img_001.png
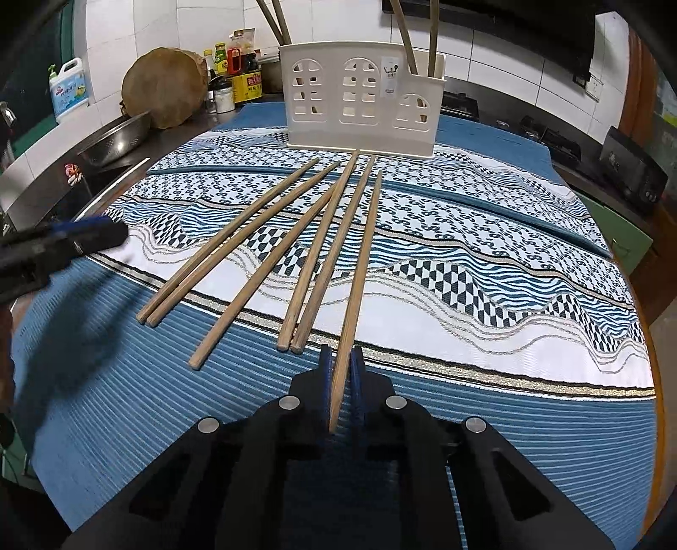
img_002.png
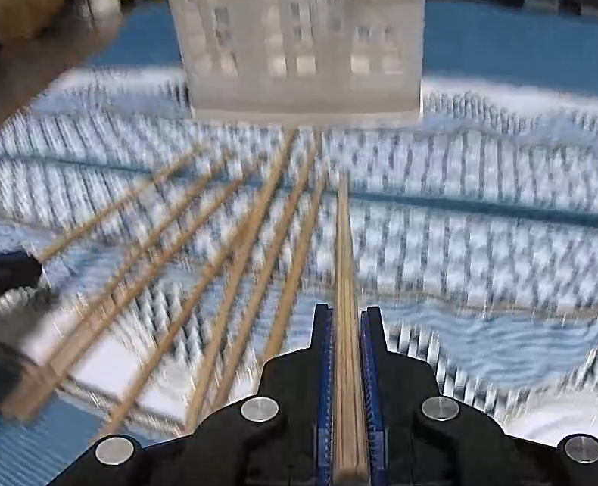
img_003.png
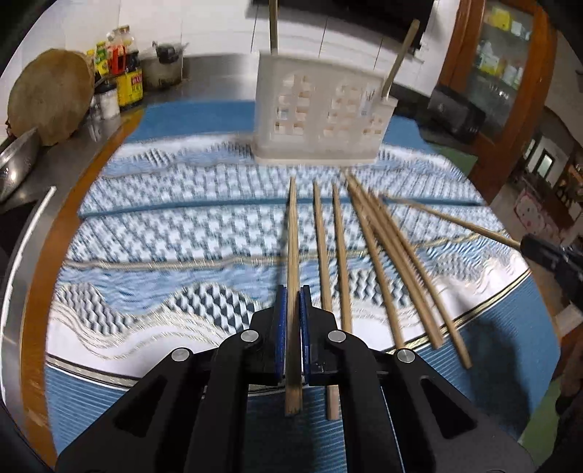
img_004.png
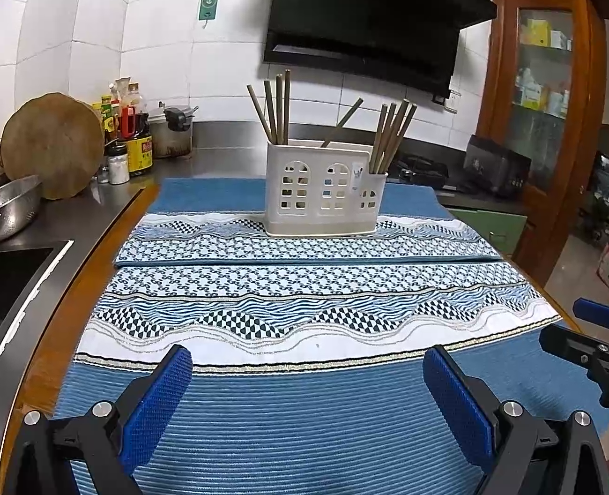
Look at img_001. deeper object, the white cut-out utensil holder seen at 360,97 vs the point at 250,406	the white cut-out utensil holder seen at 360,97
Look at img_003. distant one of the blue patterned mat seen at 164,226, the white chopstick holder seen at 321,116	the white chopstick holder
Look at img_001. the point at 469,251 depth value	0.179 meters
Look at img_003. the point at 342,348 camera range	0.071 meters
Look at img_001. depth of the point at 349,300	0.153 meters
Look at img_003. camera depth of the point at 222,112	0.370 meters
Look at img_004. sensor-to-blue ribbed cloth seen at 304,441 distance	0.184 meters
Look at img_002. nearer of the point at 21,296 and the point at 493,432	the point at 493,432
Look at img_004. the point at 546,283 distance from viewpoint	1.186 meters
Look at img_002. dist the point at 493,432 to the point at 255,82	0.318 meters
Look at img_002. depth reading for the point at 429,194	0.285 meters
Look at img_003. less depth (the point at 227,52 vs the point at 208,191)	the point at 208,191
